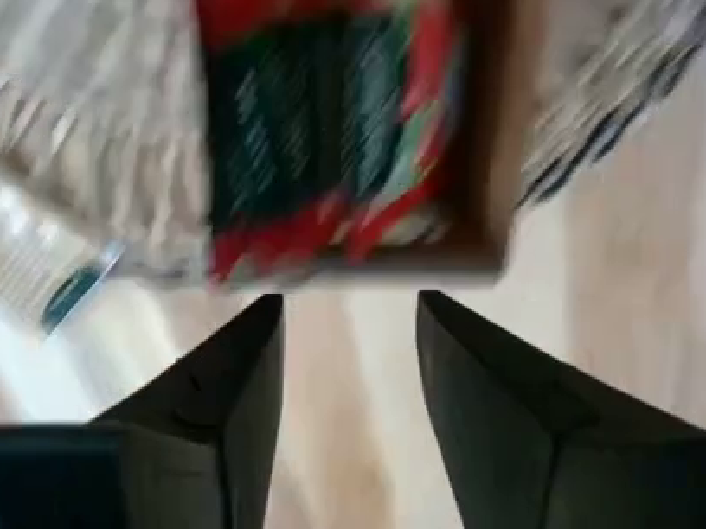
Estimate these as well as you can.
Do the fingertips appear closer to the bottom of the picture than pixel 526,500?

No.

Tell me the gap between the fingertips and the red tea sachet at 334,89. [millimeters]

52 mm.

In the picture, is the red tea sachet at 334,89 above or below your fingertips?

Above.

